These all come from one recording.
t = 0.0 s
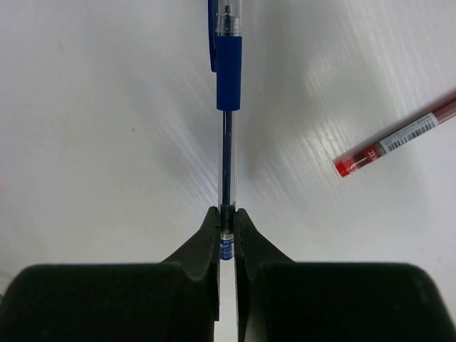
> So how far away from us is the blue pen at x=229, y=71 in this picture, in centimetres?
11.4 cm from the camera.
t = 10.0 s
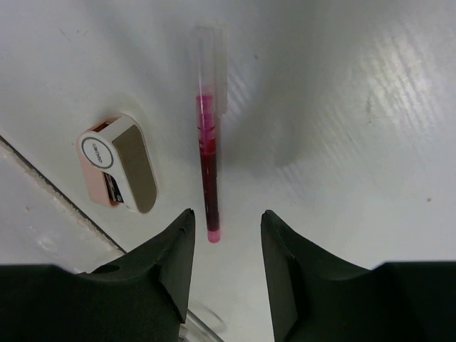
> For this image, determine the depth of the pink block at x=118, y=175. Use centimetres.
Approximately 16.4 cm.
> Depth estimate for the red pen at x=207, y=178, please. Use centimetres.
The camera is 17.3 cm from the red pen at x=207, y=178.
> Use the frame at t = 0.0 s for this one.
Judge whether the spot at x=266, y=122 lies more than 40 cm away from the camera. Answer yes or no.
no
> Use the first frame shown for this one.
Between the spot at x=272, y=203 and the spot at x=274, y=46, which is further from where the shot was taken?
The spot at x=272, y=203 sits farther back.
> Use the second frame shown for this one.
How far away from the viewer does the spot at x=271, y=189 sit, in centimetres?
17.3 cm.
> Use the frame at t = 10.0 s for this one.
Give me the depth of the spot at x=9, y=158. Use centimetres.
I'd estimate 21.8 cm.
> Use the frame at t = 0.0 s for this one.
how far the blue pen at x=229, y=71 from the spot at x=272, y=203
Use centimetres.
My estimate is 10.5 cm.
